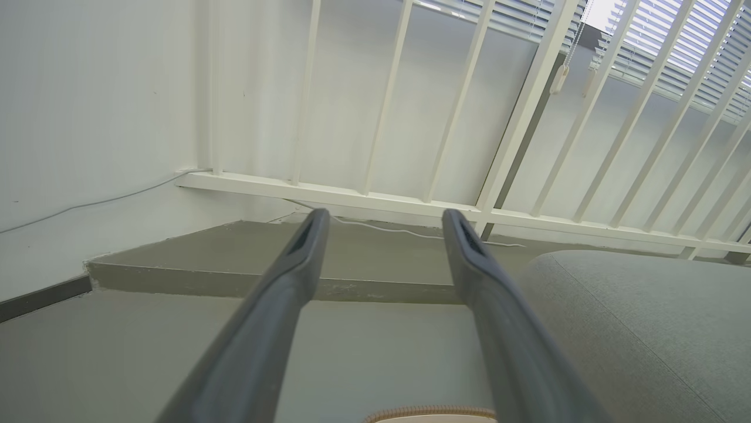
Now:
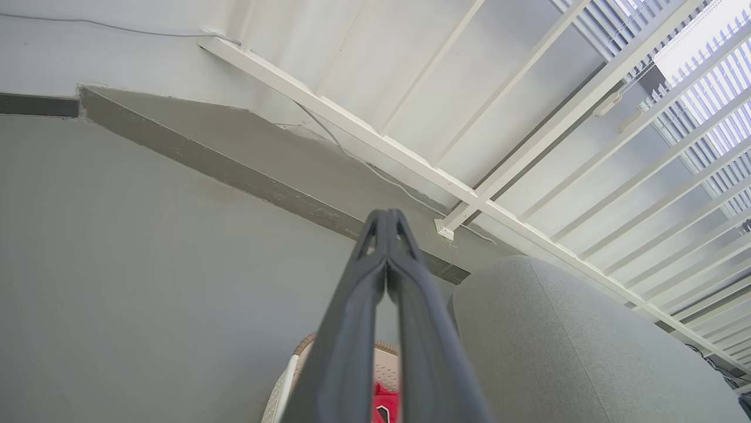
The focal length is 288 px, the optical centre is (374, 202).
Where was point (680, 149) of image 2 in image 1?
[651, 85]
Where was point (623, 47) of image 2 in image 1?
[546, 25]
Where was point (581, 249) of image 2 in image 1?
[609, 216]
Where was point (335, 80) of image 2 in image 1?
[308, 162]
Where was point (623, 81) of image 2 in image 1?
[562, 53]
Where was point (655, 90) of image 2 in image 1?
[597, 47]
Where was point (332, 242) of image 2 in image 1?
[360, 313]
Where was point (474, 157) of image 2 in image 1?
[463, 174]
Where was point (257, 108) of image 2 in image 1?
[248, 215]
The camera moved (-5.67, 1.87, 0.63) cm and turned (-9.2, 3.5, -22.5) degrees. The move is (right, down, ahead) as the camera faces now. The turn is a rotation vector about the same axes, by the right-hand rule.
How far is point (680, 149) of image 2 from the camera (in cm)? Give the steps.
In image 1: (651, 85)
Lens distortion: too large to triangulate
Depth by eye ≈ 81.3 cm
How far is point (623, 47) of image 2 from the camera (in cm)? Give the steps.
In image 1: (546, 25)
Lens distortion: too large to triangulate
Depth by eye ≈ 70.6 cm
